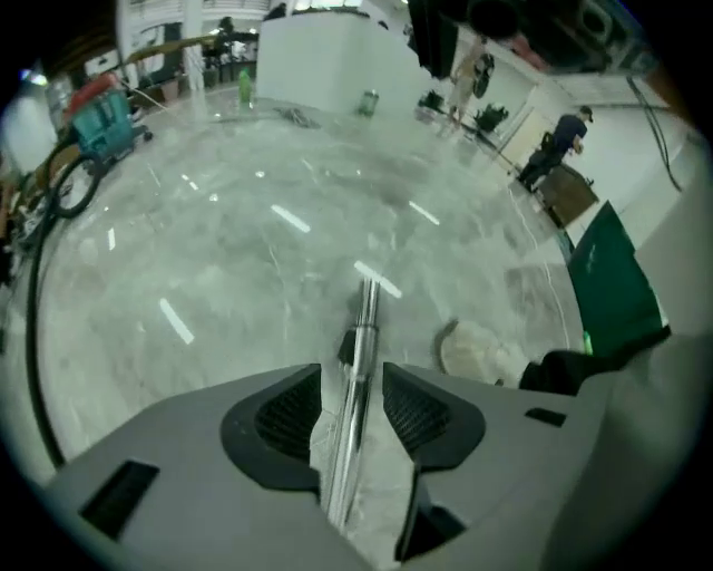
> Would you say the spot at (383,158) lies more than 32 centimeters from where the camera is? (yes/no)
yes
> Give me the range from the camera to the spot at (428,319).
roughly 25.9 centimeters
> Can you estimate how far the spot at (230,189) is from the spot at (382,174)?
roughly 38.9 centimeters
> Which has the larger distance to the camera, the spot at (262,178) or the spot at (260,386)?
the spot at (262,178)
> How far is the spot at (230,189) from where the picture was taken?
roughly 28.1 centimeters
> i need the depth for the spot at (324,232)
roughly 28.5 centimeters
> Tell me the distance from the viewpoint to the spot at (382,174).
roughly 42.6 centimeters
